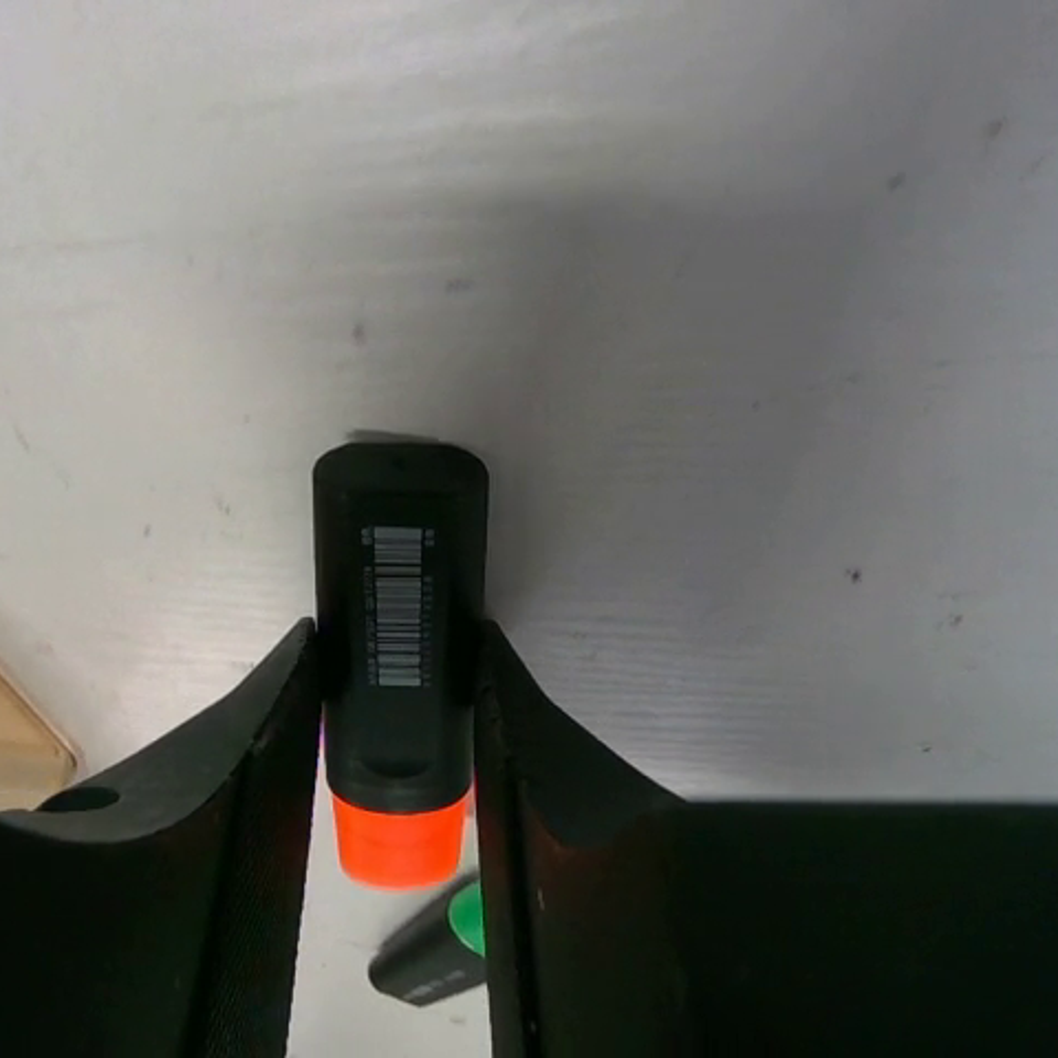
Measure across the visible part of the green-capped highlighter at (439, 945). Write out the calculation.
Physical size ≈ 2.3 cm
Endpoints: (414, 916), (474, 986)
Apparent size = √((474 - 414)² + (986 - 916)²) = 92 px
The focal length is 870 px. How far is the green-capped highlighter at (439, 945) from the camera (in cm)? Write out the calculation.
Depth = focal length · physical size / apparent size = 870 · 2.3 / 92 = 21.7 cm
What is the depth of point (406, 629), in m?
0.128
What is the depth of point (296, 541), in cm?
14.2
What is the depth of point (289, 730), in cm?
10.5
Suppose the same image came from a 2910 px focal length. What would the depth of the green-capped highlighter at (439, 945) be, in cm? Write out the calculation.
Depth = focal length · physical size / apparent size = 2910 · 2.3 / 92 = 72.7 cm
